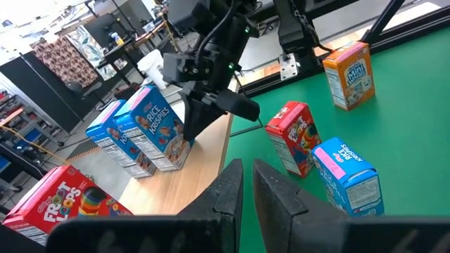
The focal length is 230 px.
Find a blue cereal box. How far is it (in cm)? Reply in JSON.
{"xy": [103, 132], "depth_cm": 33.9}
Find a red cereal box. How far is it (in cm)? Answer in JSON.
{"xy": [291, 129], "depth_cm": 37.1}
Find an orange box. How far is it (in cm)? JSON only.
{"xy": [347, 65], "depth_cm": 43.7}
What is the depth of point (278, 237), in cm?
6.8
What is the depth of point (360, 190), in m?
0.253
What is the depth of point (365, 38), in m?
0.582
